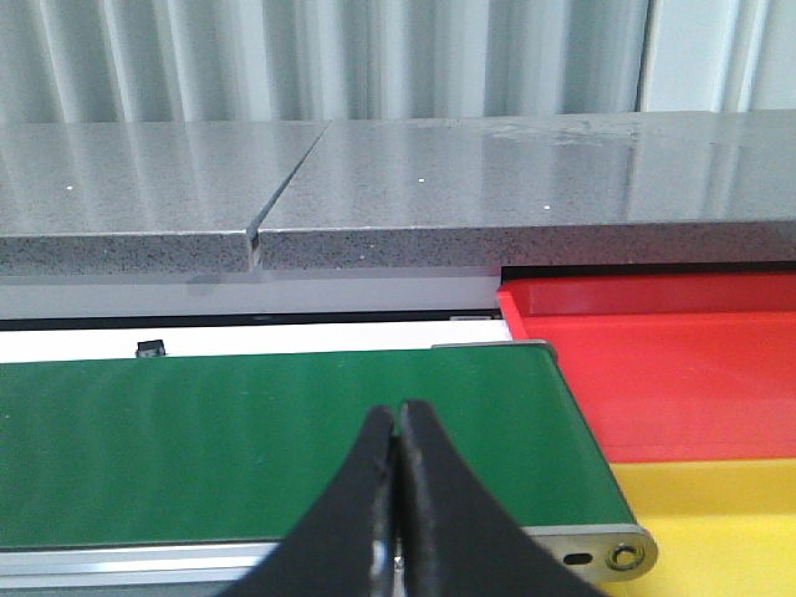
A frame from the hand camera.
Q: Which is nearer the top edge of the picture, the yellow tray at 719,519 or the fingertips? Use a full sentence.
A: The fingertips are nearer the top of the picture than the yellow tray at 719,519.
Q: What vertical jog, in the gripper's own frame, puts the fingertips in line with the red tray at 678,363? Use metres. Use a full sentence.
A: The up/down offset of the red tray at 678,363 from the tool axis, in the end effector's frame, is 0.160 m down.
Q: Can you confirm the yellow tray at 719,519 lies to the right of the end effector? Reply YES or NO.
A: YES
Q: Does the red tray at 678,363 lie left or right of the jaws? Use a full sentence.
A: Compared with the jaws, the red tray at 678,363 is off to the right.
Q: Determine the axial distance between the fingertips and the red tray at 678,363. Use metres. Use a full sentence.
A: Along where the gripper points, the separation between its tips and the red tray at 678,363 is 0.340 m.
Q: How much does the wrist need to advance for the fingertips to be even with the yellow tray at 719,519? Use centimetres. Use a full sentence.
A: The approach-axis offset between the TCP and the yellow tray at 719,519 is 17.6 cm.
